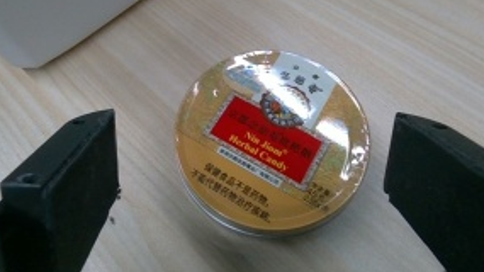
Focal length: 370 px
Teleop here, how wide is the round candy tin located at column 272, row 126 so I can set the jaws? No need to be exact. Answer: about 66 millimetres
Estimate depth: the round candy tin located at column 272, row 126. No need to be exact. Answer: about 132 millimetres
